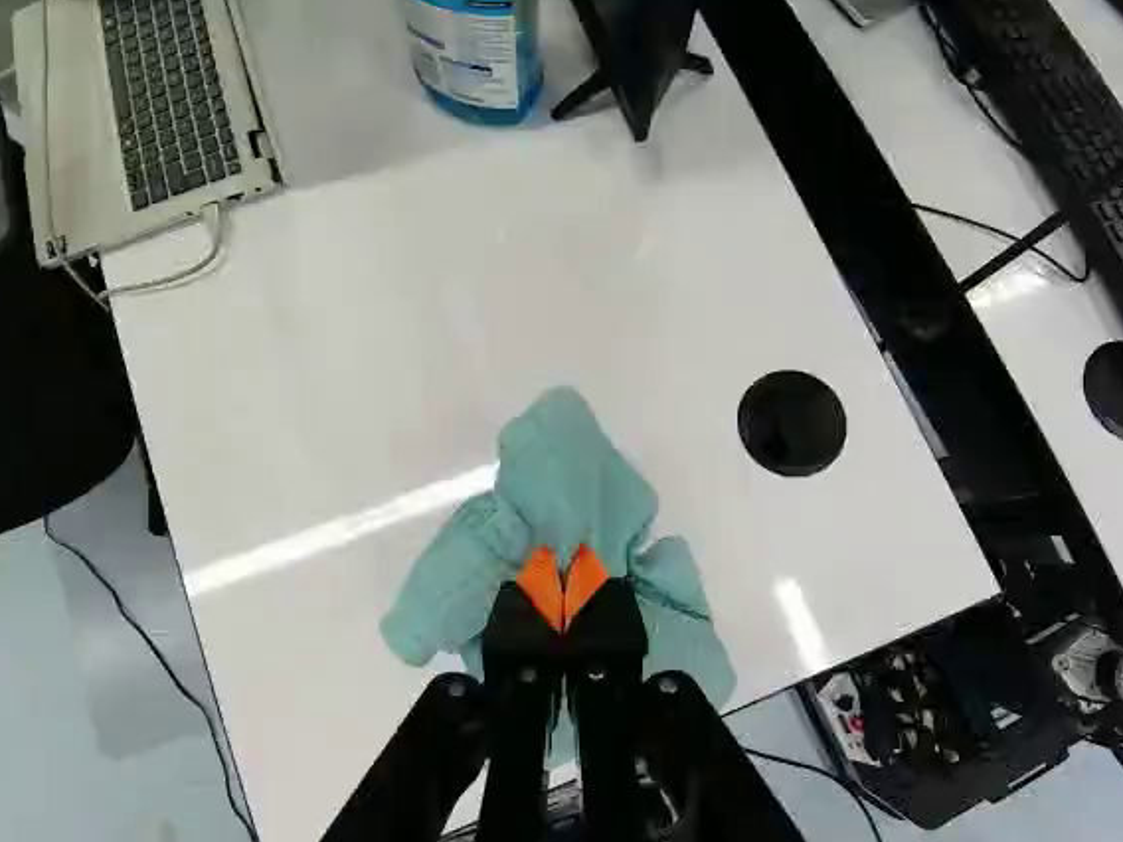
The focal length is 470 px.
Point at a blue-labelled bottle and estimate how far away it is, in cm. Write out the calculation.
Pixel: (473, 56)
Edges: (412, 58), (538, 58)
Apparent span = 538 − 412 = 126 px
Real span ≈ 10.6 cm
Distance = focal length × real span ÷ apparent span = 470 × 10.6 ÷ 126 = 39.5 cm
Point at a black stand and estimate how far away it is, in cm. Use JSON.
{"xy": [641, 50], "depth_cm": 32.9}
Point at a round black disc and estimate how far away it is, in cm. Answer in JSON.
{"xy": [789, 423], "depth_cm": 38.8}
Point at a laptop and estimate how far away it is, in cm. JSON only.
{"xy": [169, 109], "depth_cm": 41.4}
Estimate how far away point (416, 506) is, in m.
0.378
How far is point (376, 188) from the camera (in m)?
0.418
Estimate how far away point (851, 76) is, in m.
0.431
